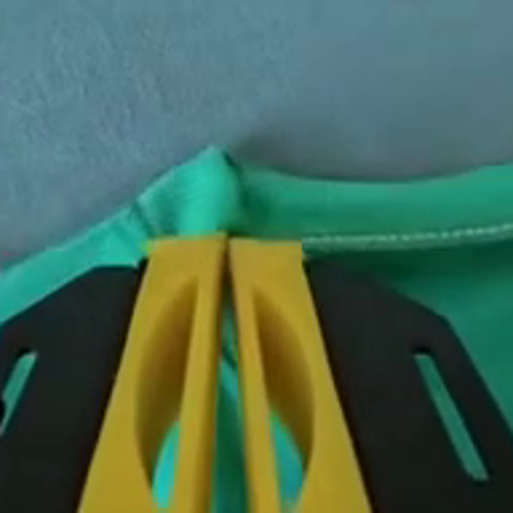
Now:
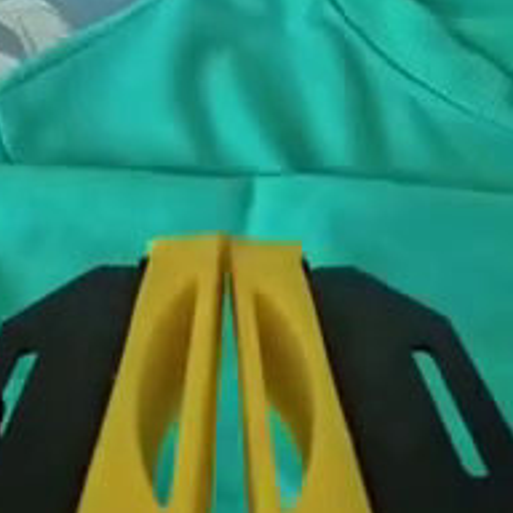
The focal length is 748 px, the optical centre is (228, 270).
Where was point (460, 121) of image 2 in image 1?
out of view
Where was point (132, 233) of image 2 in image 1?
out of view
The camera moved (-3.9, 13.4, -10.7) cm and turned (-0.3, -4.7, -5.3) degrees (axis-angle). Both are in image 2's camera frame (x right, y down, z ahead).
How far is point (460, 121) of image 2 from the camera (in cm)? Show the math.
Same point in image 1: out of view, so can't triangulate
Depth by eye ≈ 29.0 cm
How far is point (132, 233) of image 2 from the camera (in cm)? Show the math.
Same point in image 1: out of view, so can't triangulate
Depth by eye ≈ 25.9 cm
